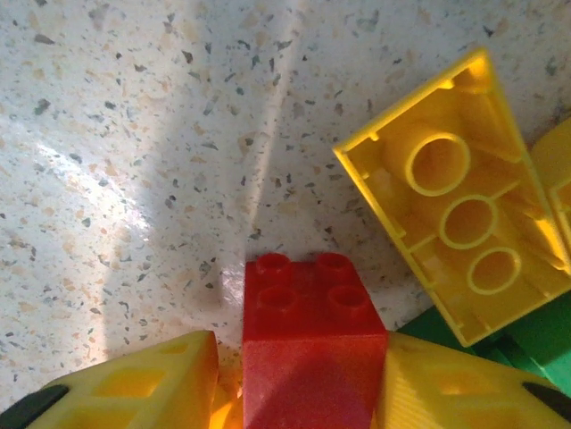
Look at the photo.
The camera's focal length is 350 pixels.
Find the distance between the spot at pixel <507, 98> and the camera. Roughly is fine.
3 inches
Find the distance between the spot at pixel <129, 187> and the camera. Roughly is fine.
3 inches
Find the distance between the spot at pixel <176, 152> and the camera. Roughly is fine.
3 inches
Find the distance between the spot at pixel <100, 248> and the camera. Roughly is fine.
4 inches
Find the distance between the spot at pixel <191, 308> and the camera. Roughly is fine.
4 inches
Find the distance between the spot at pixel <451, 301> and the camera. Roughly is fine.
3 inches
